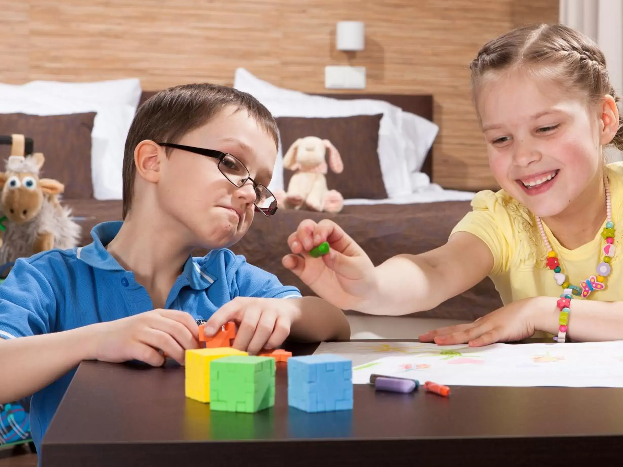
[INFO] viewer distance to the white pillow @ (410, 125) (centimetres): 389
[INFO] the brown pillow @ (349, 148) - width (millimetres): 382
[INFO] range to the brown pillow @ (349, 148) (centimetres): 356
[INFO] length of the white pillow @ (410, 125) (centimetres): 66
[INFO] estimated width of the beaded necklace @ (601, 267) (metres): 0.15
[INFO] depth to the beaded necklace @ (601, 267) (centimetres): 201
